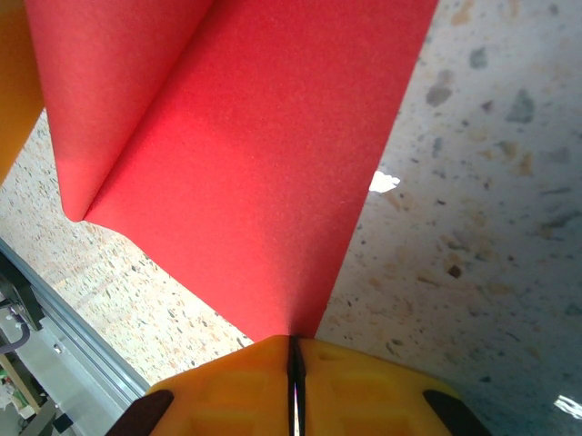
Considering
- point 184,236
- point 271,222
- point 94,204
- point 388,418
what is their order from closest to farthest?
1. point 388,418
2. point 271,222
3. point 184,236
4. point 94,204

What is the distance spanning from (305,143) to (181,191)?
45 millimetres

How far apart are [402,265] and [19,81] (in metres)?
0.08

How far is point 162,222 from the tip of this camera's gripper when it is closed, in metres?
0.06

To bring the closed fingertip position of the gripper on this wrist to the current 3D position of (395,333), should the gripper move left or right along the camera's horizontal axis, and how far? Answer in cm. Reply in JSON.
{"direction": "right", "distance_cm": 1.9}

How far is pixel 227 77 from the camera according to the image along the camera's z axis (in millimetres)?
68

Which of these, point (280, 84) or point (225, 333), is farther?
point (225, 333)

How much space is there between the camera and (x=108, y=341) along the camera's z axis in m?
0.22

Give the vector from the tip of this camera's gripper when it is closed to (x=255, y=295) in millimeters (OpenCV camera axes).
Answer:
(-11, -15, 2)

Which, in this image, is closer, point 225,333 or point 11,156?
point 11,156

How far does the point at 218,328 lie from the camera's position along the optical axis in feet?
0.38

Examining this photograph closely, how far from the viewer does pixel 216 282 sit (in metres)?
0.10

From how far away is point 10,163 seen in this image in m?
0.07

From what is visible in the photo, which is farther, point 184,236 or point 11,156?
point 184,236

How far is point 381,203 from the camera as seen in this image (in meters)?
0.06

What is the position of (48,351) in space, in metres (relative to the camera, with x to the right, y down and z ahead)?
(-0.271, 0.144, 0.391)

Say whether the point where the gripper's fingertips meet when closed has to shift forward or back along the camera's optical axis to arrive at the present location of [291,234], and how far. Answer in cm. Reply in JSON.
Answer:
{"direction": "back", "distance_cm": 1.7}

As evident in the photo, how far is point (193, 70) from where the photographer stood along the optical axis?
0.236 ft

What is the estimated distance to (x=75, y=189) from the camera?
10.8cm

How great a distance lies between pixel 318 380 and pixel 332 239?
26 mm

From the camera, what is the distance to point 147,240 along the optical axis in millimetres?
119

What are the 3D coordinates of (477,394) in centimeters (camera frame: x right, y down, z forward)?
(3.4, 3.2, 6.4)

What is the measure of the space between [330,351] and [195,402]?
3.2cm

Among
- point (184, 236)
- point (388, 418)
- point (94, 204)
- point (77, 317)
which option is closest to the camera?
point (388, 418)

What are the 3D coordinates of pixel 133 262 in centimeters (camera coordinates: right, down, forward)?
(-6.1, 1.6, 13.6)

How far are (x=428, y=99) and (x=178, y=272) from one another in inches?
3.68

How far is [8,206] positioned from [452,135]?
26.7 centimetres
